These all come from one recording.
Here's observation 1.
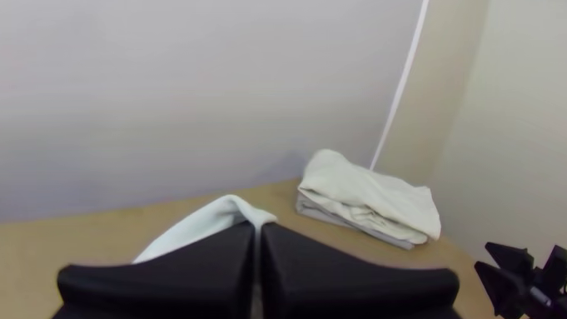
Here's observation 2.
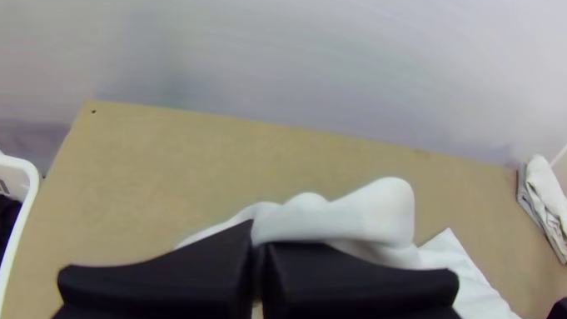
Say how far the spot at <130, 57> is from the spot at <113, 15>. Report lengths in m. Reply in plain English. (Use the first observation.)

I get 0.081 m.

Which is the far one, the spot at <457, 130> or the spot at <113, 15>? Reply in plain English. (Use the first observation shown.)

That's the spot at <457, 130>.

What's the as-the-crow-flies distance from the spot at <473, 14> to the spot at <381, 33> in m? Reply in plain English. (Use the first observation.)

I'd say 0.851 m.

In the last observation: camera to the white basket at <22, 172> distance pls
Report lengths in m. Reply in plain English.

0.279 m, roughly.

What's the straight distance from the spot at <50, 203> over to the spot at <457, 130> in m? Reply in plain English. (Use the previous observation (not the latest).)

1.796 m

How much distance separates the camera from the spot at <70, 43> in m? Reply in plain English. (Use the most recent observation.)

I'd say 0.358 m.

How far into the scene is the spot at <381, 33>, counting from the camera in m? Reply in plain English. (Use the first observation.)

Roughly 0.777 m.

